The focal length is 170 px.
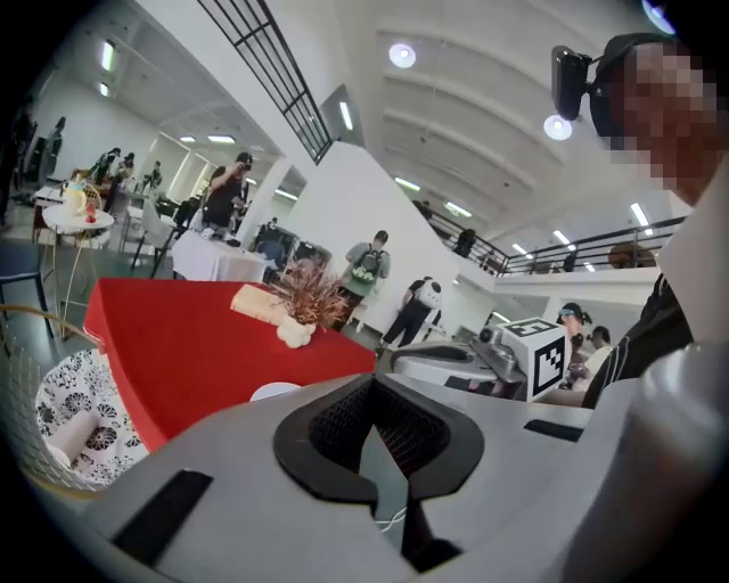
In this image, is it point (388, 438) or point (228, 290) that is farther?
point (228, 290)

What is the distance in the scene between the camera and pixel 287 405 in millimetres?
66

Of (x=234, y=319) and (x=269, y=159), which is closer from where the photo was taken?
(x=234, y=319)

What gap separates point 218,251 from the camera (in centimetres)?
114.0

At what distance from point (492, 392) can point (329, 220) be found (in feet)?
12.012

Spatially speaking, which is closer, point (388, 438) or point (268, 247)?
point (388, 438)

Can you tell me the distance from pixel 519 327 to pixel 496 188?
6.356 metres

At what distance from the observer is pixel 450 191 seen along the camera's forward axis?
4.903 metres

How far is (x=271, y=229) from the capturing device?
9.085ft

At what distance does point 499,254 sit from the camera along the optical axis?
4.598 m

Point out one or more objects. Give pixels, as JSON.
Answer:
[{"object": "plate", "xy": [275, 391]}]

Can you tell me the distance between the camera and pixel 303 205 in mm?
3376

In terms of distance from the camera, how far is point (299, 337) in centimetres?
48.0

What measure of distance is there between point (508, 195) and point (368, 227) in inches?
186.18

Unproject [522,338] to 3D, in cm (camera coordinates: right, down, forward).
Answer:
(16.6, 5.2, 14.5)

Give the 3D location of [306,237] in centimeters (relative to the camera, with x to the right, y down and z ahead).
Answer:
(-124.5, -109.0, 334.5)

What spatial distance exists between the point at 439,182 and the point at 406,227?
321.4 centimetres

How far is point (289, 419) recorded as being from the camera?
0.055m
